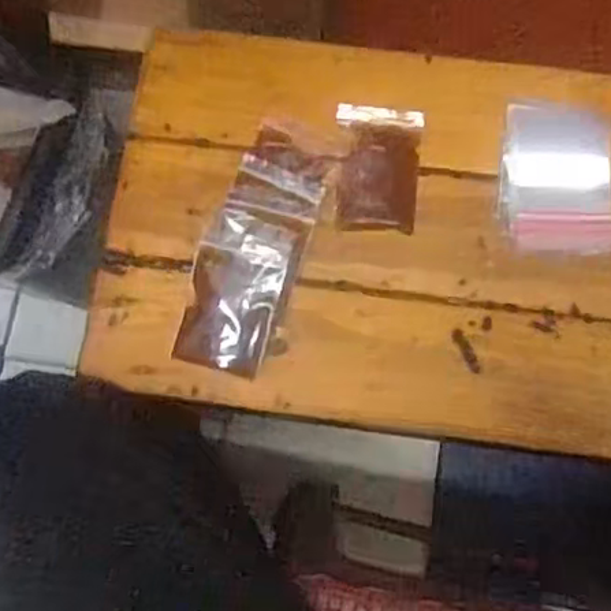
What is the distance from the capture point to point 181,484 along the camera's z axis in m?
0.98

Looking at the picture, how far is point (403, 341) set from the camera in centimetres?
59.5

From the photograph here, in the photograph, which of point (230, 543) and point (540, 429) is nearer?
point (540, 429)

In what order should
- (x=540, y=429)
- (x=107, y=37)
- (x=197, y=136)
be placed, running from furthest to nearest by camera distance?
(x=107, y=37), (x=197, y=136), (x=540, y=429)

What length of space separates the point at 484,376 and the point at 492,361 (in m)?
0.01

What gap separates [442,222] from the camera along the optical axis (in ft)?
1.99

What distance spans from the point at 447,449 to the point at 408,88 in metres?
0.52

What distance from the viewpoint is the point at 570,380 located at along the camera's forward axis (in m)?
0.58

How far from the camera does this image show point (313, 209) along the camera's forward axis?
606 mm

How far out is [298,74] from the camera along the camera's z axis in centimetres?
64.4

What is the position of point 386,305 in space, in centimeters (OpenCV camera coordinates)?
(5.9, 0.0, 60.3)

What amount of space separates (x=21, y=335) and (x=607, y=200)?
2.562ft

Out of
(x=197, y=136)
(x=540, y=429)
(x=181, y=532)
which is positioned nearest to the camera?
(x=540, y=429)

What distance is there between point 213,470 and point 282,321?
1.458ft

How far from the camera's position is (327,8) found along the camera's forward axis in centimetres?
68.9

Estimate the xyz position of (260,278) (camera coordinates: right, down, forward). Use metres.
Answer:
(-0.032, -0.020, 0.595)

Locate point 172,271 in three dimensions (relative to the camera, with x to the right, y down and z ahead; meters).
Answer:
(-0.099, -0.026, 0.627)

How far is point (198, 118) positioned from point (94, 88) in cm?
24.9

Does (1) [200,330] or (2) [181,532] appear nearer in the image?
(1) [200,330]

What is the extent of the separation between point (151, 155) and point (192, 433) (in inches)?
17.51

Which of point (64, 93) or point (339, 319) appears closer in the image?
point (339, 319)

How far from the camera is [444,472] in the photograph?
39.72 inches

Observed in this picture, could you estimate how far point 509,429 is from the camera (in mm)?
581
